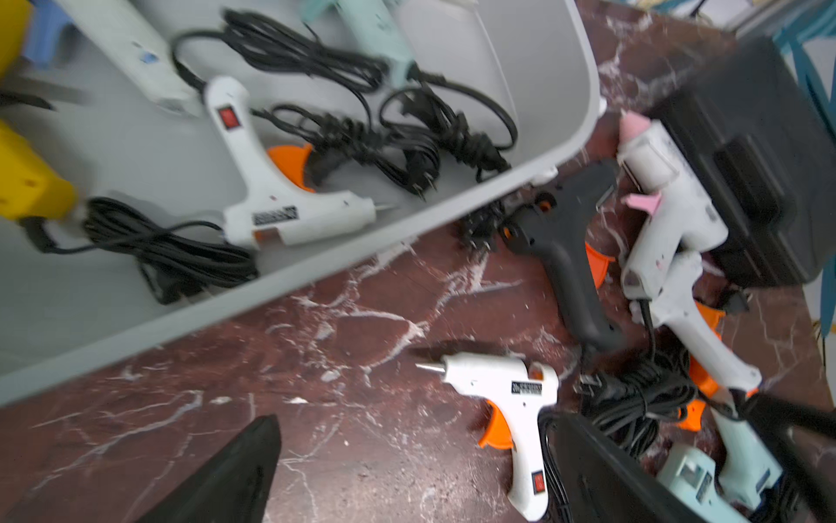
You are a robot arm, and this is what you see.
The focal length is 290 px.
The white glue gun at [518, 389] is not as close as the marble at [315, 360] to which side edge of the photo, right or left?
[1] right
[2] left
Answer: 2
For someone facing the camera, would it be right to tell them the marble at [315, 360] is on their right compared to the white glue gun at [518, 389]?
[1] yes
[2] no
Answer: 1
Would shoving the light grey storage box at [82, 314] leftward bring it closer to the middle of the picture?
[1] no
[2] yes
Answer: 1
